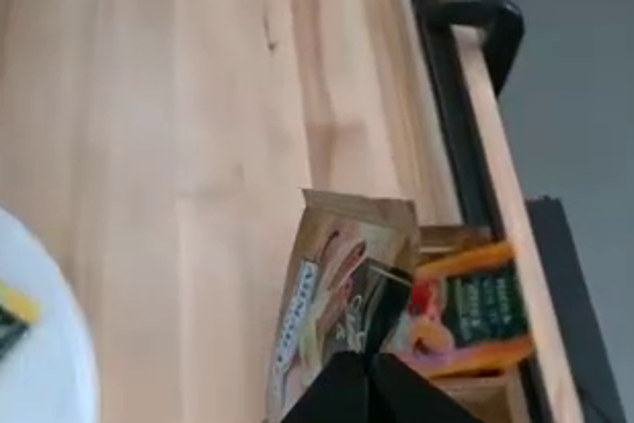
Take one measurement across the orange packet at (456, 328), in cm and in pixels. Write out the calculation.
Real size ≈ 6.4 cm
Edges: (443, 260), (466, 373)
Apparent size = √((466 - 443)² + (373 - 260)²) = 115 px
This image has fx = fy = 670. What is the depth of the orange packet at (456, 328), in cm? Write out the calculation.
Depth = focal length × real size / apparent size = 670 × 6.4 / 115 = 37.3 cm
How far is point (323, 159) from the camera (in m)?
0.46
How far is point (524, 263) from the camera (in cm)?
41.9
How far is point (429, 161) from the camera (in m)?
0.46
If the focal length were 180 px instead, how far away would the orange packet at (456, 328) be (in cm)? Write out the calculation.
Depth = focal length × real size / apparent size = 180 × 6.4 / 115 = 10.0 cm
